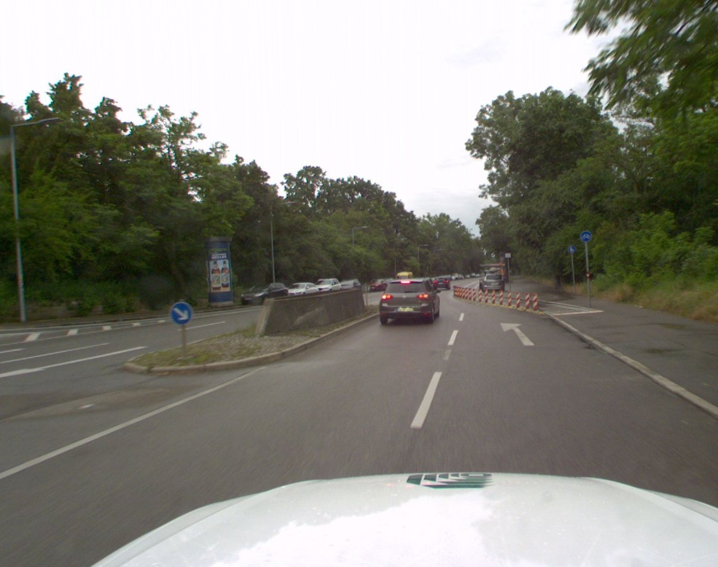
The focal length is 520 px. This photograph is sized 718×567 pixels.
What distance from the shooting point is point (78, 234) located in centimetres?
2962

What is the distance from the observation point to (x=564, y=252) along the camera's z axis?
96.4 feet

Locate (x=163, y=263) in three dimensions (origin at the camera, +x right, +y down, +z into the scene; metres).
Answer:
(-11.80, -1.23, 34.83)

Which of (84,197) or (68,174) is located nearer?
(84,197)

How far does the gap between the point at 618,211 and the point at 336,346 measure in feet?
74.1

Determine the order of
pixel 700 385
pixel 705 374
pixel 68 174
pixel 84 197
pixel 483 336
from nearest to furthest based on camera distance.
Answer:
pixel 700 385
pixel 705 374
pixel 483 336
pixel 84 197
pixel 68 174

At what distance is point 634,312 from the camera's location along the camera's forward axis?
15.6 meters

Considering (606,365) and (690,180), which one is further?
(690,180)

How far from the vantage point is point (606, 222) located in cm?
2914

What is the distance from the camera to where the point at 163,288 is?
1404 inches

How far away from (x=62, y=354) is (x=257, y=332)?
4.25 meters

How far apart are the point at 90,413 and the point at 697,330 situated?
37.8ft

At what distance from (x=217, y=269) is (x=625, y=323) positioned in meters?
24.4

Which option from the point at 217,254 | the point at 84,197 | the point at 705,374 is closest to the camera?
the point at 705,374

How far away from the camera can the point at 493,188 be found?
58.5m

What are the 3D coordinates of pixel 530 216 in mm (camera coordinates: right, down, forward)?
(12059, -4603, 34618)

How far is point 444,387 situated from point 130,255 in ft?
92.9

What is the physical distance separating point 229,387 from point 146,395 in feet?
3.54

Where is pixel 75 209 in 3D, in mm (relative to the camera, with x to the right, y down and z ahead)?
(-12716, -3404, 26411)

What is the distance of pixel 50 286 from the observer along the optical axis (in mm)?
26739

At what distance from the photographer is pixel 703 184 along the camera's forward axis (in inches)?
1090

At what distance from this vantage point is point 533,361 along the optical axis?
8.93m
